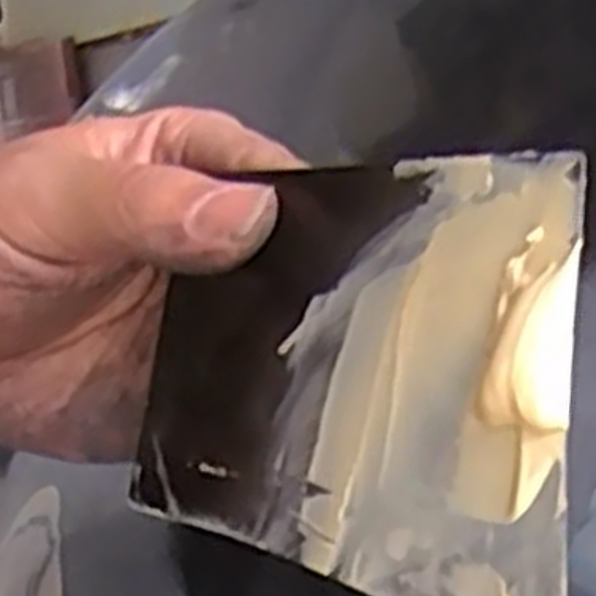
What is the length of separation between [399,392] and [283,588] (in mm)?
160

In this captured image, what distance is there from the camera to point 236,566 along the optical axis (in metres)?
0.363

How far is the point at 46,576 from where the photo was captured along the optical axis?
50.9 cm

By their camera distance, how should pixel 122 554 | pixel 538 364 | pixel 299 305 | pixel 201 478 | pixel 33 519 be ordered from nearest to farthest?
pixel 538 364
pixel 299 305
pixel 201 478
pixel 122 554
pixel 33 519

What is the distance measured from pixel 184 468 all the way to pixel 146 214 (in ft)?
0.189

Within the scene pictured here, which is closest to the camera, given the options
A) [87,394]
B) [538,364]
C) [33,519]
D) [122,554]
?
[538,364]

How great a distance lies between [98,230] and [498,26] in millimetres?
360

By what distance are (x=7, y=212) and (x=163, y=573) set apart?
0.197 meters

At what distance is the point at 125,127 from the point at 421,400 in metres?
0.114

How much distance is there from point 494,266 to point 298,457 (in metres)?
0.060

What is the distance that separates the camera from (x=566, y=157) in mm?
168

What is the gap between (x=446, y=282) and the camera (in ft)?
0.621

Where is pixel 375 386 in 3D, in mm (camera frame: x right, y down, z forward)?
(13, 15, 203)

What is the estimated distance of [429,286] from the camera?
0.632 ft

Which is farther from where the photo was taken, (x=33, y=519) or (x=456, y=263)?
(x=33, y=519)

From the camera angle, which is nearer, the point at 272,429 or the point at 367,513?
the point at 367,513

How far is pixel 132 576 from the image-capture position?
0.439 metres

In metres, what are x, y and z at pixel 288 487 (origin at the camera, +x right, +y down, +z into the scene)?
(-0.002, 0.036, 0.221)

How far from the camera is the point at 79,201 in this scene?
0.786 feet

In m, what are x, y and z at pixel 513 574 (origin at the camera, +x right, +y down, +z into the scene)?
(0.033, 0.043, 0.178)

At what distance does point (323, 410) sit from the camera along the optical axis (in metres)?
0.214

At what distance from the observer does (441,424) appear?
0.190 meters

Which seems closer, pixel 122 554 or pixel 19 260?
pixel 19 260
